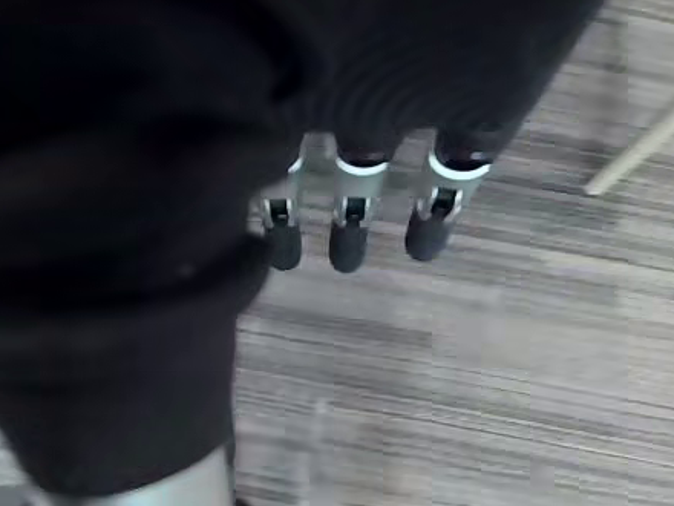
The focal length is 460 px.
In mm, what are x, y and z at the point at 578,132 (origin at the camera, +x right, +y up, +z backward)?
(353, 173, -721)

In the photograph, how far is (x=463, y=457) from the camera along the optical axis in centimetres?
57.6

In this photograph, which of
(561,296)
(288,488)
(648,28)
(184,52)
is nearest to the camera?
(184,52)

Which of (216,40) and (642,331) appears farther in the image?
(642,331)

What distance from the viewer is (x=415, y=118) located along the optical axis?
65 mm

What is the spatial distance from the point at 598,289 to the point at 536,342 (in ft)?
0.391

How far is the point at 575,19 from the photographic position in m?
0.058

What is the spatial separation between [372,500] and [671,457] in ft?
1.314

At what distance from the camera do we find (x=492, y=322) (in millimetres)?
630

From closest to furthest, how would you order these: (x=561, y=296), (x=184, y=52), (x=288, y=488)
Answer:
1. (x=184, y=52)
2. (x=288, y=488)
3. (x=561, y=296)

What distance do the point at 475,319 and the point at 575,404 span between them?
17.1 cm

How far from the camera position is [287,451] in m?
0.563

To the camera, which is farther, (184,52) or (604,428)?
(604,428)

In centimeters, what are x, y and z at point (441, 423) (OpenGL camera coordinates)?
(13.7, -22.3, -58.6)

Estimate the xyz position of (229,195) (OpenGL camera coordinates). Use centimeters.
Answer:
(-1.1, 0.6, -4.8)

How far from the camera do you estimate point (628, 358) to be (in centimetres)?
62.9

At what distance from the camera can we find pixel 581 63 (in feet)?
2.475

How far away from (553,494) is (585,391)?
5.57 inches

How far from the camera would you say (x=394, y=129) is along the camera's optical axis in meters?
0.066

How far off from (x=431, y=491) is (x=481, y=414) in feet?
0.390

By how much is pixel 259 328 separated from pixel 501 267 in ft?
1.130

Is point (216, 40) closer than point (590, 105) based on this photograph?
Yes

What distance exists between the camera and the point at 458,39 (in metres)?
0.054
